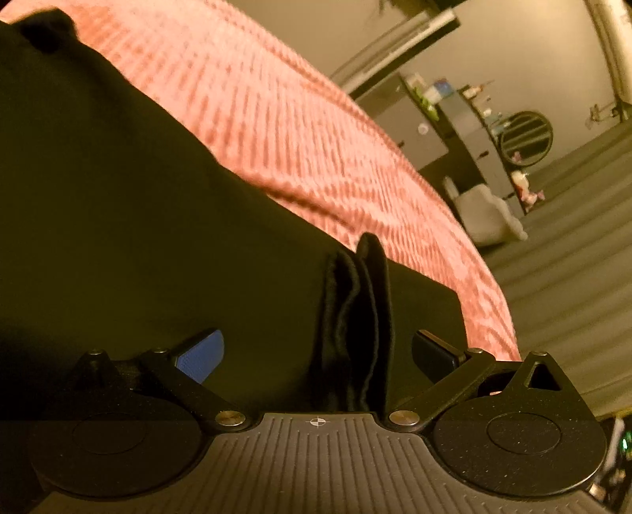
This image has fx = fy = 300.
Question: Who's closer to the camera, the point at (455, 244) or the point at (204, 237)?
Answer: the point at (204, 237)

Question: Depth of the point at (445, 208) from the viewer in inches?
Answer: 24.3 in

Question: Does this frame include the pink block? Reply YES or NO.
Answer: NO

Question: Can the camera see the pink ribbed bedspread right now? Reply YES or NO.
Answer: YES

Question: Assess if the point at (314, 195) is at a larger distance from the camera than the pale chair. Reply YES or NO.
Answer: NO

